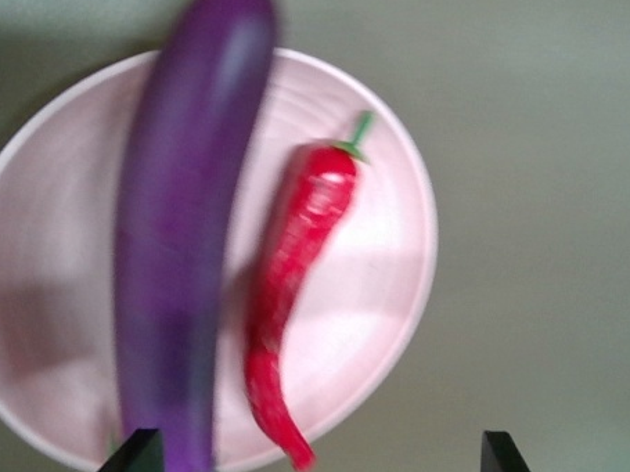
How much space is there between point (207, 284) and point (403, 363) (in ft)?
0.55

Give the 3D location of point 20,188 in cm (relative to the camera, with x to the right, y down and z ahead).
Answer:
(-10.3, -1.7, 19.6)

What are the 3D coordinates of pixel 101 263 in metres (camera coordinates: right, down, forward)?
(-0.086, 0.011, 0.225)

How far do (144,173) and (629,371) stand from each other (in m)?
0.44

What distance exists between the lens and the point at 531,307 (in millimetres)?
358

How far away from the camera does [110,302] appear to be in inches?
9.14

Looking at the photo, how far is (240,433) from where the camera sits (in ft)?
0.91

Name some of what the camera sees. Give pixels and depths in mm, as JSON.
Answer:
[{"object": "pink plate", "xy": [38, 277], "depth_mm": 215}, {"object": "eggplant", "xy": [182, 249], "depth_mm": 190}, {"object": "chili", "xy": [292, 291], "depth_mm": 242}]

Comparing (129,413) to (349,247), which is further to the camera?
(349,247)

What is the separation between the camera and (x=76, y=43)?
0.20 metres

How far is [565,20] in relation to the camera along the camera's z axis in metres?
0.29

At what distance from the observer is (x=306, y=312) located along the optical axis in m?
0.27

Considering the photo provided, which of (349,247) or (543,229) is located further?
(543,229)

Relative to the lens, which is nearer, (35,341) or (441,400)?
(35,341)

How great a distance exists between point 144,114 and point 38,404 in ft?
0.41

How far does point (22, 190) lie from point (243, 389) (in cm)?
13.7

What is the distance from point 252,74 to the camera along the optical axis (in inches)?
7.29

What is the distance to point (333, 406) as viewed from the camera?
0.942 ft
